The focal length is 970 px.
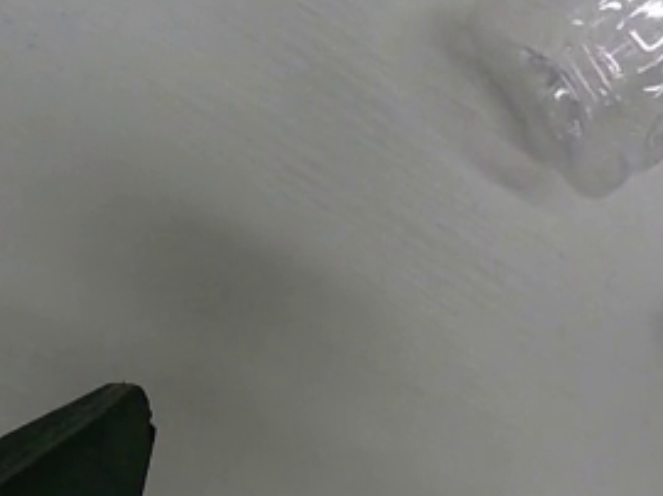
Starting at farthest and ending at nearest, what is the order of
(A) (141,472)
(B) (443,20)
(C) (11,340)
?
(C) (11,340)
(B) (443,20)
(A) (141,472)

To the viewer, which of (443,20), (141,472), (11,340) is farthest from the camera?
(11,340)

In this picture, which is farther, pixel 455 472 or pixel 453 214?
pixel 455 472

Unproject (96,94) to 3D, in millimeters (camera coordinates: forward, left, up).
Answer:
(301, 69, 46)

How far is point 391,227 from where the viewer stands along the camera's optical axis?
0.309 meters

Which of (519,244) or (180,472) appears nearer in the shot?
(519,244)

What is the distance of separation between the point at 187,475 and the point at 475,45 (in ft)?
0.568

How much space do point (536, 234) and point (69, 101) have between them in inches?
5.88

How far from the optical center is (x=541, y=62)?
0.293 metres

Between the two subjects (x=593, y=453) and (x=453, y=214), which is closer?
(x=453, y=214)

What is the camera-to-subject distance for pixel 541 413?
1.069ft

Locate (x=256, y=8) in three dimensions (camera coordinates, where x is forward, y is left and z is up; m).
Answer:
(0.292, 0.021, 0.070)

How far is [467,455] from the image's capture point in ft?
1.087

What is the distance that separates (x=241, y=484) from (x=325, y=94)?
0.138m

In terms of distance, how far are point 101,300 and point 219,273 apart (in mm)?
39

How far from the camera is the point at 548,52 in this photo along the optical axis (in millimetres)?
292

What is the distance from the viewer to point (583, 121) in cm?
29.8

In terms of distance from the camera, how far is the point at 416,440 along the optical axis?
330 mm

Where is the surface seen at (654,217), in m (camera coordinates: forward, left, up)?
(0.305, -0.105, 0.010)

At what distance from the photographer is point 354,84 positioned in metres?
0.297

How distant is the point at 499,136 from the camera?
300mm

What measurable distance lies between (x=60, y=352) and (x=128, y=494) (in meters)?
0.188

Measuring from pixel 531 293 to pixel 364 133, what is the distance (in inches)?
2.98
